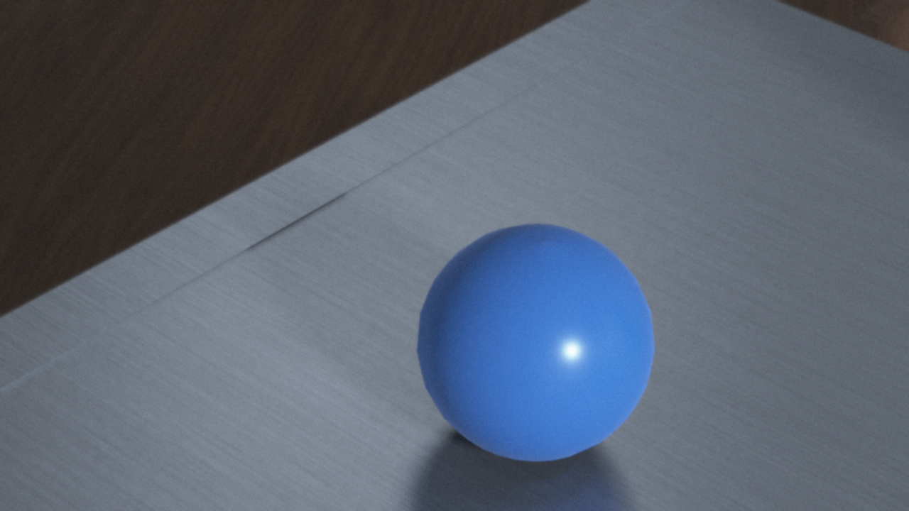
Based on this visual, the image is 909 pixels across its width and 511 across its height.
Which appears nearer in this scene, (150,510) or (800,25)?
(150,510)

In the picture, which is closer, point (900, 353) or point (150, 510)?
point (150, 510)

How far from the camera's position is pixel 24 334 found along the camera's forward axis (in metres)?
0.360

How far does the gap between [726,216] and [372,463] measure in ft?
0.389

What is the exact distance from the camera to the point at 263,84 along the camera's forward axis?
2877 millimetres

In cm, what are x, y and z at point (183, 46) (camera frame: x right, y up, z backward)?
(-43.2, 33.3, -295.8)

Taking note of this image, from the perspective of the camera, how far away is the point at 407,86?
9.540 feet

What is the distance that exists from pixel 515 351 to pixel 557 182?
0.370 feet

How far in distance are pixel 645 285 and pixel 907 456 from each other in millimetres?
68

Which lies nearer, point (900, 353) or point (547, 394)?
point (547, 394)

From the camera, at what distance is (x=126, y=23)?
9.861 feet

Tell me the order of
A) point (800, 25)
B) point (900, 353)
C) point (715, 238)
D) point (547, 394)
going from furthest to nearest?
point (800, 25)
point (715, 238)
point (900, 353)
point (547, 394)

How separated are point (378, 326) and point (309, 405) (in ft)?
0.095

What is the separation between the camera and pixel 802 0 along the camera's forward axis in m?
3.273

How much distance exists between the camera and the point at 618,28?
486mm

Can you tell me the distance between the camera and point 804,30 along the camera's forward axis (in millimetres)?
495

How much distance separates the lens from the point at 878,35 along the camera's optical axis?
1.898 ft

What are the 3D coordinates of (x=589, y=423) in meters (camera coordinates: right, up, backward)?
(0.023, -0.029, -0.322)

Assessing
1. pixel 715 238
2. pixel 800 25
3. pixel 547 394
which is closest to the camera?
pixel 547 394

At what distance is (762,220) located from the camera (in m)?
0.416

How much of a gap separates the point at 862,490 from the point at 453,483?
0.249ft

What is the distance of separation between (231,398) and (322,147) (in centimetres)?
9.3

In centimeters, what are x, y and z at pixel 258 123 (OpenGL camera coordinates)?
(-29.3, 19.8, -278.2)
